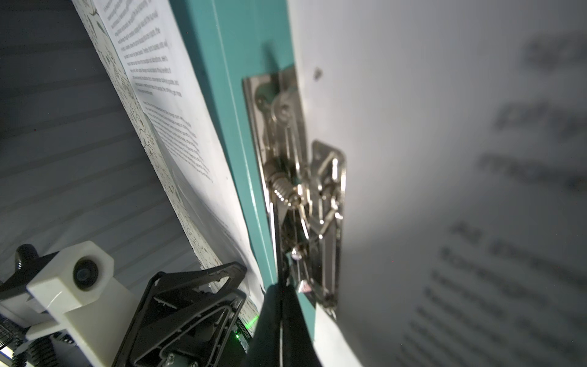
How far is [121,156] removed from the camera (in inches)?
18.39

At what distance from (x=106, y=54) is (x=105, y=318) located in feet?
1.069

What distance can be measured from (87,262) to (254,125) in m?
0.168

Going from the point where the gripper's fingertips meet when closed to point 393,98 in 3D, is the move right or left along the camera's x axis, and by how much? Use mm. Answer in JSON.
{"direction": "right", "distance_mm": 20}

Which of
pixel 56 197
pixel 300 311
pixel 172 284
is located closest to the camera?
pixel 300 311

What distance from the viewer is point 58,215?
16.65 inches

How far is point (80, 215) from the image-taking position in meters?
0.444

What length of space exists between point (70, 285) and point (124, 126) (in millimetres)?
431

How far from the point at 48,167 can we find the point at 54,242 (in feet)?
0.493

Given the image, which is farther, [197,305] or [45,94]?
[45,94]

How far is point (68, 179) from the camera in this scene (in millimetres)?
420

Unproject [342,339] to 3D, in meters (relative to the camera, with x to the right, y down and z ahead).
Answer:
(0.026, 0.065, 0.089)

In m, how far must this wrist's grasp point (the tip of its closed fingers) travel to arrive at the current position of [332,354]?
0.043

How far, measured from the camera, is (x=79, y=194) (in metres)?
0.436

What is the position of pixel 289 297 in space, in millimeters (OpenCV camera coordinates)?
(3, 45, 83)

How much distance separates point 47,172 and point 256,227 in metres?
0.526

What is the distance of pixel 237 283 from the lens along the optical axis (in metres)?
0.180

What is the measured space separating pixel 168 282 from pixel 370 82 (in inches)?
8.48

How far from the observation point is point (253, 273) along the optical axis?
16.5 centimetres

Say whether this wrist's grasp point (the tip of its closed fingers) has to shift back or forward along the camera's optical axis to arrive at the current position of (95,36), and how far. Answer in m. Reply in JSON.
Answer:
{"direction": "forward", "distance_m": 0.205}

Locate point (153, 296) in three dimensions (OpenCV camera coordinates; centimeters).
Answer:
(-11.3, 9.6, 17.9)

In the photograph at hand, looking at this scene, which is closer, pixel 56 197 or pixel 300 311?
pixel 300 311

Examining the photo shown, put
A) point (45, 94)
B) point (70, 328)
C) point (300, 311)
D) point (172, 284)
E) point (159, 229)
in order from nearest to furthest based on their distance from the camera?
point (300, 311)
point (70, 328)
point (172, 284)
point (45, 94)
point (159, 229)

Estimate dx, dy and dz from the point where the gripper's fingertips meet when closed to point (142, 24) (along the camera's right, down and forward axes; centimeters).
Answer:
(-7.0, -12.4, 1.0)

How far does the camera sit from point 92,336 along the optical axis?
5.60 inches

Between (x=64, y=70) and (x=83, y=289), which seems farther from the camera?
(x=64, y=70)

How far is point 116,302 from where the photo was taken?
0.548ft
